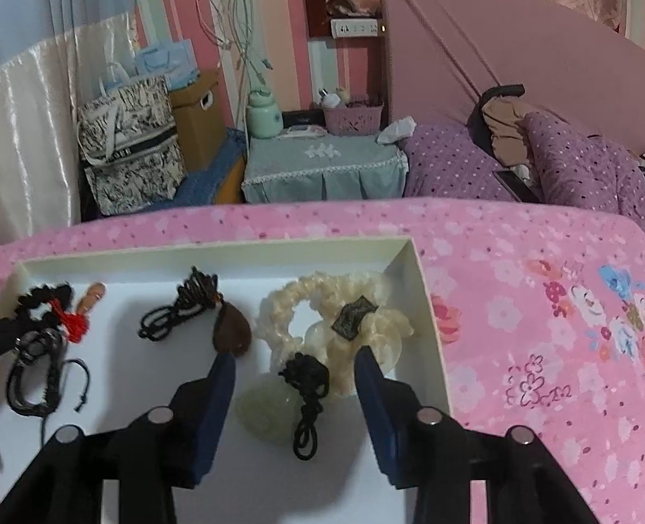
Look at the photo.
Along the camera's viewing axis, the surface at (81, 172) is 64.7 cm out.
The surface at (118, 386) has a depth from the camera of 16.6 cm.
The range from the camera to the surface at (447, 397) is 12.8 cm.
